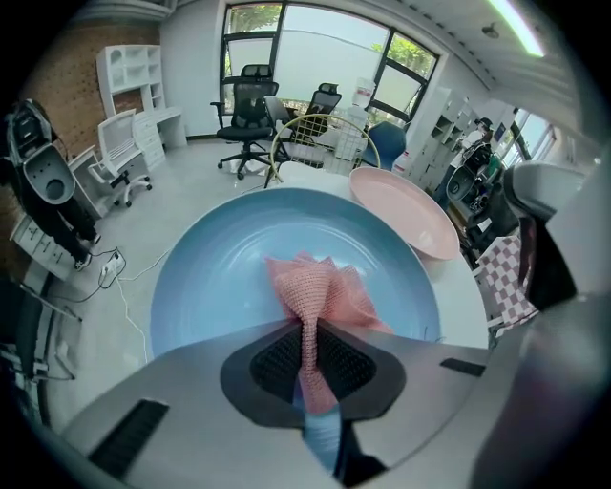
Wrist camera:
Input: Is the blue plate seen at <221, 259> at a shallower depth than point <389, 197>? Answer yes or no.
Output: yes
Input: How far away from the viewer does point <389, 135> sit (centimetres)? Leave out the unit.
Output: 117.9
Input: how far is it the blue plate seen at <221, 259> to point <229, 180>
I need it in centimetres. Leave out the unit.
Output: 154.8
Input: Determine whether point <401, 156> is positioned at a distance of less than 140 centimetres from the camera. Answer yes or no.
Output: no
